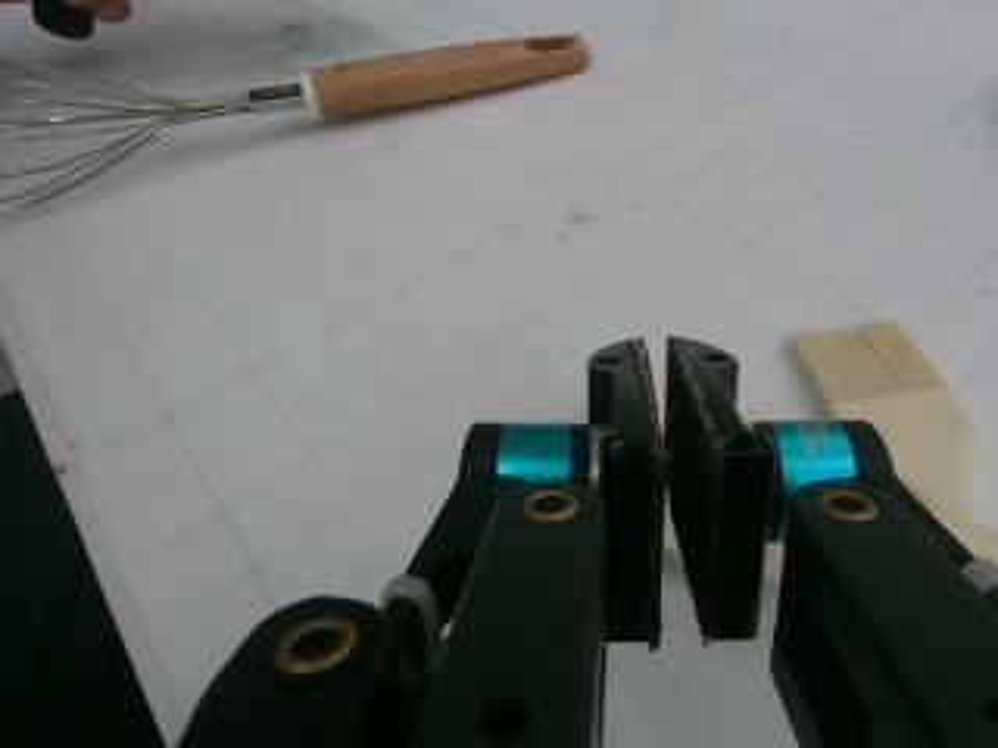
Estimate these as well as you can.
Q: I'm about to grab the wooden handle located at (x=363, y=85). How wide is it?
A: 21mm
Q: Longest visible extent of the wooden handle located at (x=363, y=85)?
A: 119mm
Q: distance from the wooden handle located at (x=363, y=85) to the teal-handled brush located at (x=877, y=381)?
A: 228mm
